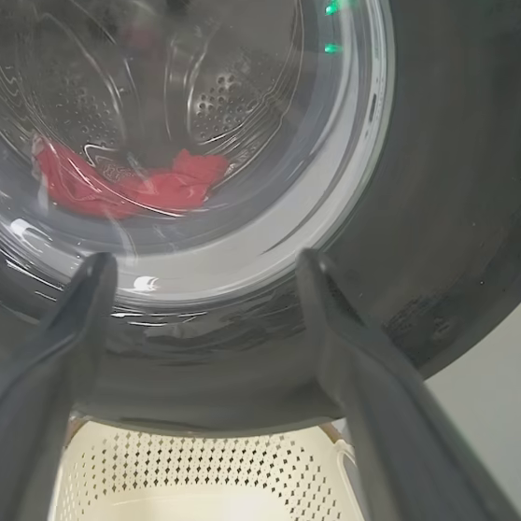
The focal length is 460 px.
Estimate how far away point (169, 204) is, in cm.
43.0
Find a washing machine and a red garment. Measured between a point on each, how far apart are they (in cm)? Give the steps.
Washing machine: at (199, 67), depth ≈ 37.5 cm
Red garment: at (170, 191), depth ≈ 42.8 cm
Offset in the image plane ≈ 10.3 cm
Depth offset = 42.8 − 37.5 = 5.3 cm
Total distance = √(offset in the image plane² + depth offset²) = √(10.3² + 5.3²) = 11.6 cm
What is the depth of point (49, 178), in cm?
40.3
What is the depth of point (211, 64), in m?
0.372
